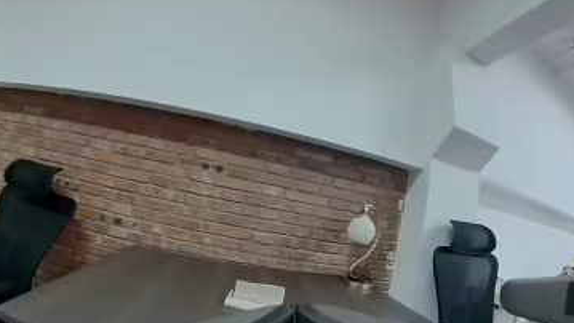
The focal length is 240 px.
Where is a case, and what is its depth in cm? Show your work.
Pixel: (255, 295)
Opposite edges: (229, 293), (283, 301)
Size in pixels = sqrt((283 - 229)**2 + (301 - 293)**2) = 55 px
Real size ~ 17.3 cm
Distance from the camera = focal length * real size / size in pixels = 240 * 17.3 / 55 = 75.5 cm
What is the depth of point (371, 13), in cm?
126.4
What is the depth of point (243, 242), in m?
1.170
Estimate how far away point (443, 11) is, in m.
1.334
